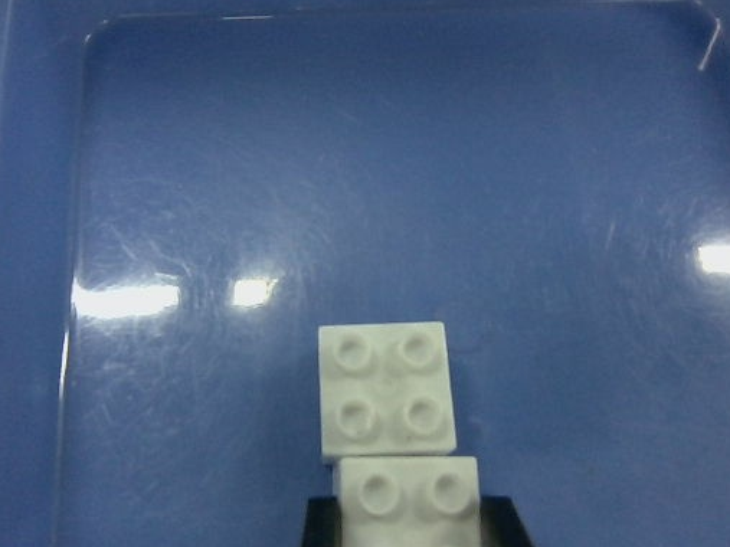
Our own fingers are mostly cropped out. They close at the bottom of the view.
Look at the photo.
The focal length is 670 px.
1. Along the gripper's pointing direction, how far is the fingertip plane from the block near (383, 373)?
0.006 m
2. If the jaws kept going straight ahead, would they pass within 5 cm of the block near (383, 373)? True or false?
true
